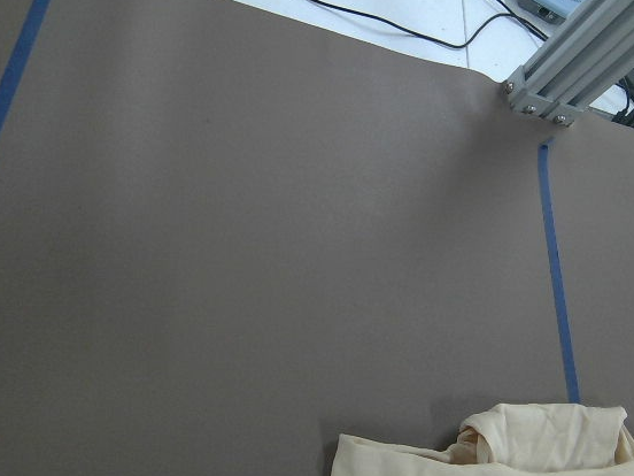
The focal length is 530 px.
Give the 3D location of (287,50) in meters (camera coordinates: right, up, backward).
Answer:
(-0.022, 0.142, -0.410)

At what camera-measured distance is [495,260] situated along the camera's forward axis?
1.279 feet

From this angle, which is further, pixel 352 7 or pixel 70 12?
pixel 352 7

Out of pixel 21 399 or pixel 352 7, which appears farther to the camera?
pixel 352 7

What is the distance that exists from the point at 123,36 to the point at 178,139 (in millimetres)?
86

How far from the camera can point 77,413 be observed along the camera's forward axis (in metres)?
0.265

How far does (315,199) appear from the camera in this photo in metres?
0.362

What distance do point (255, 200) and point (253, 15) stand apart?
16.0cm

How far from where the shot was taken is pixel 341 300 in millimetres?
337

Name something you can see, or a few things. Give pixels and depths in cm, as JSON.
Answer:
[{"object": "aluminium post", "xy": [612, 37], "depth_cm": 38.1}]

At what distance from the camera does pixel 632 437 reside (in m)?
0.363

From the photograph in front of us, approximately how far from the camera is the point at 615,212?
454 mm

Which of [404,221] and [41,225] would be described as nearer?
[41,225]

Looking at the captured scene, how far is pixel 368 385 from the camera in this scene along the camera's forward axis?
1.044 feet

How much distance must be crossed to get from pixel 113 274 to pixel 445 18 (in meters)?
0.542

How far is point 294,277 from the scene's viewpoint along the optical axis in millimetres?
333

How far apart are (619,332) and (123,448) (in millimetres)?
356

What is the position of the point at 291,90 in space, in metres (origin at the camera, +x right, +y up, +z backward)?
(-0.019, 0.108, -0.395)
